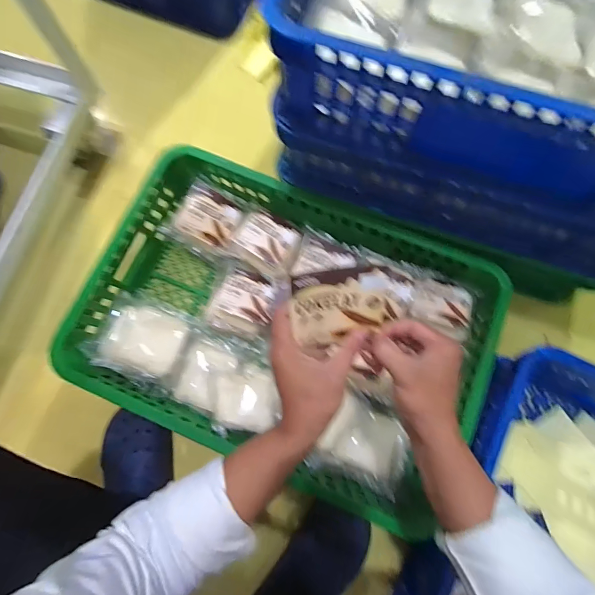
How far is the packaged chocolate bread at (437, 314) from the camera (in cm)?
59.5
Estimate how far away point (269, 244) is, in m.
0.615
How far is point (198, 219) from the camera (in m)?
0.622
